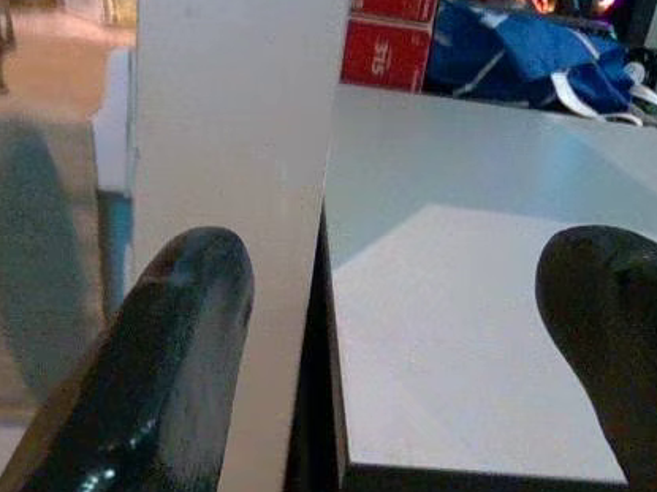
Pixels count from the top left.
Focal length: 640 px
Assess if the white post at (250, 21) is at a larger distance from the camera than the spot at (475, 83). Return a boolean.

False

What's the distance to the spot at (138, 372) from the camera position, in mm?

66 mm.

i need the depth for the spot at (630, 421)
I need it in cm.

8.0 cm.

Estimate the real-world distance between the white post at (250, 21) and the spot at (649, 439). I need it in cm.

22.9 cm.

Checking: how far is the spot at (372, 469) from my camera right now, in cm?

23.9 cm.

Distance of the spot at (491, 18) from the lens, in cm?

93.0 cm.

